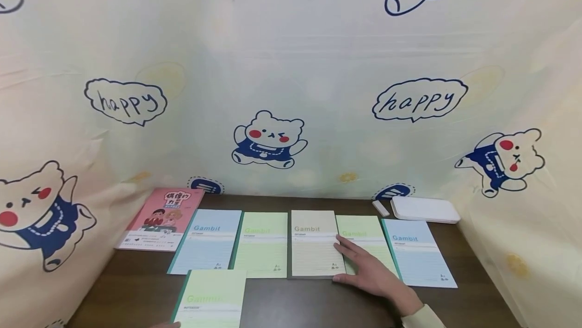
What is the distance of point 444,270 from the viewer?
580mm

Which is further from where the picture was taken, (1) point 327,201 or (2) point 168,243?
(1) point 327,201

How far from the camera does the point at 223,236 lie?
64.0 cm

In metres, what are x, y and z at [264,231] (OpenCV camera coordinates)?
(-0.080, 0.225, 0.654)

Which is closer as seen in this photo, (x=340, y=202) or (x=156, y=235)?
(x=156, y=235)

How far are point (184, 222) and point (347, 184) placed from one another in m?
0.522

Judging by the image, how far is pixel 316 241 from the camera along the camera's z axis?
0.608m

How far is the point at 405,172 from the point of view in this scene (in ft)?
2.143

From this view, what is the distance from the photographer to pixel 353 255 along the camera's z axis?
21.59 inches

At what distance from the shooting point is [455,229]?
2.278 ft

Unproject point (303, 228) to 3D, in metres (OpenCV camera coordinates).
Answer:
(0.039, 0.212, 0.648)

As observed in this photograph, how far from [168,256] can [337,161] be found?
1.764ft

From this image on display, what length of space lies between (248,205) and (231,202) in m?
0.063

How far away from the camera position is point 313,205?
2.400 feet

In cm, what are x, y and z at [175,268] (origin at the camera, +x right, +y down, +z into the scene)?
(-29.3, 29.6, 56.5)

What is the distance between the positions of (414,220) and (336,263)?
0.325 meters

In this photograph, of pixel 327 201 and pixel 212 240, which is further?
pixel 327 201

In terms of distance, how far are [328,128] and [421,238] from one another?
0.490 meters

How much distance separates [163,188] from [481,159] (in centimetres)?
100.0

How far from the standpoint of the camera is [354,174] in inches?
25.68

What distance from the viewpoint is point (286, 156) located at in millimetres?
600
